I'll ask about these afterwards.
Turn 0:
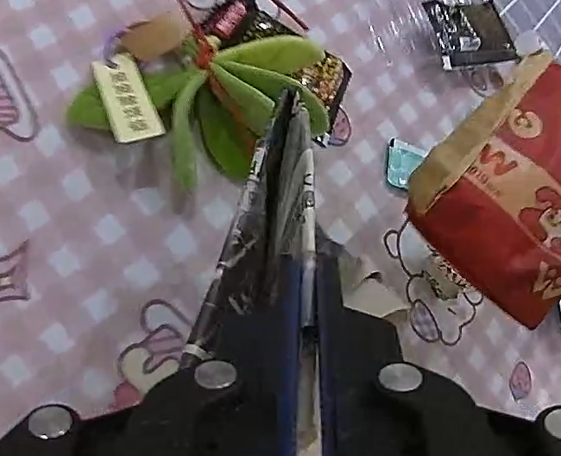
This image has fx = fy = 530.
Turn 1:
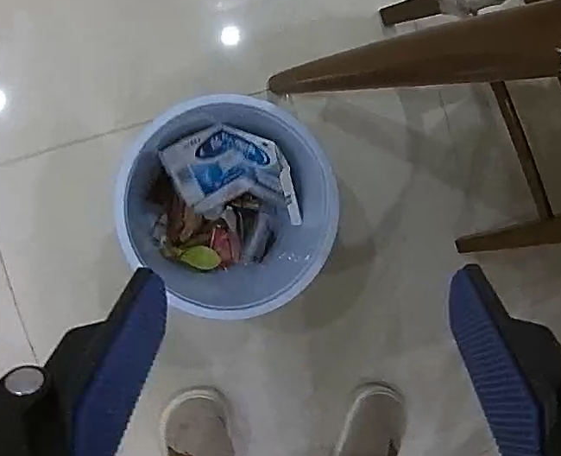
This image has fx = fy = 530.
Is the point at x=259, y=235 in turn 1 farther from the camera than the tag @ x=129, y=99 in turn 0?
Yes
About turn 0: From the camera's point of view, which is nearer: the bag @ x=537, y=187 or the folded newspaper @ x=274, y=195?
folded newspaper
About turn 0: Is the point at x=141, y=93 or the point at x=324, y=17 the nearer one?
point at x=141, y=93
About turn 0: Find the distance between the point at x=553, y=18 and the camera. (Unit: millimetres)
456
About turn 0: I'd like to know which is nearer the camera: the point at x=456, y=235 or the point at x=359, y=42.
point at x=456, y=235
